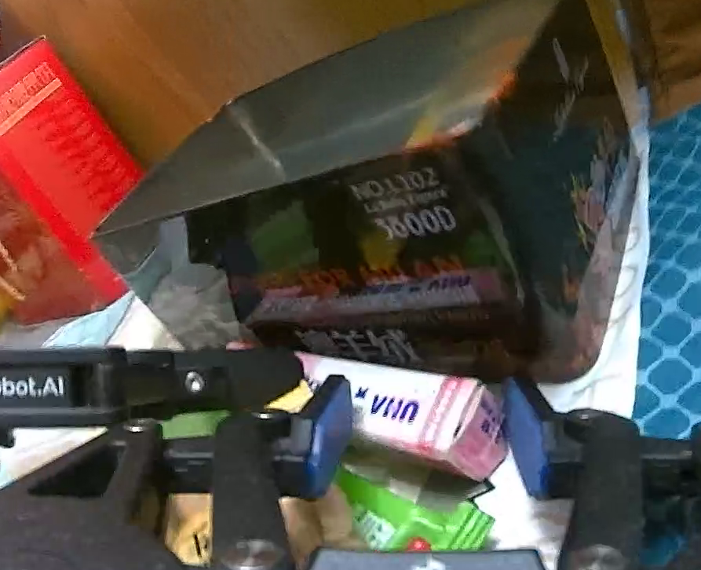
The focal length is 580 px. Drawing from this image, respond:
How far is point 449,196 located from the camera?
12.6cm

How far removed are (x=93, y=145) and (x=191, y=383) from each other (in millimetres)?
307

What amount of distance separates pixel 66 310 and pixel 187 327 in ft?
0.789

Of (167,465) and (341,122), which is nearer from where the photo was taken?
(167,465)

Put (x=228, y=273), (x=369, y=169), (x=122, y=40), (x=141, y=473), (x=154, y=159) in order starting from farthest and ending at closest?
1. (x=154, y=159)
2. (x=122, y=40)
3. (x=228, y=273)
4. (x=369, y=169)
5. (x=141, y=473)

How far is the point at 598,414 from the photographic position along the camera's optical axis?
0.294 feet

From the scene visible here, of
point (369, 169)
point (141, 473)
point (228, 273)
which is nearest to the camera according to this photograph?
point (141, 473)

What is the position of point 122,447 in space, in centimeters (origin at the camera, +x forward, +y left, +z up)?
(8.4, 3.6, -2.5)

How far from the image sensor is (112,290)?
393 mm

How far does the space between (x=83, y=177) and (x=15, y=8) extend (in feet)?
0.481

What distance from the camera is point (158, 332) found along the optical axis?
0.307m

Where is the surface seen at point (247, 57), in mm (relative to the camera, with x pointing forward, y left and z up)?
(316, 62, 130)

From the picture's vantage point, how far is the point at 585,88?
0.161 metres

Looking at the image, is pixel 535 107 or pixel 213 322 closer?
pixel 535 107

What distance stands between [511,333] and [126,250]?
149 mm

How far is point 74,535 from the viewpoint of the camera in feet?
0.197

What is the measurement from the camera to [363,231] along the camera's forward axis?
0.144 metres

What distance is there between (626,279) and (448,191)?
8.6cm

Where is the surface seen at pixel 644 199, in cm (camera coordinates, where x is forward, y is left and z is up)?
(19.0, -10.6, 3.0)

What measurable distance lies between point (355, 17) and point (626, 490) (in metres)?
0.261

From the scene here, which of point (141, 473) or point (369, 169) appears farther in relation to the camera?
point (369, 169)

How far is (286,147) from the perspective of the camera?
0.167 meters

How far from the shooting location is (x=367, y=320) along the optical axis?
171 mm
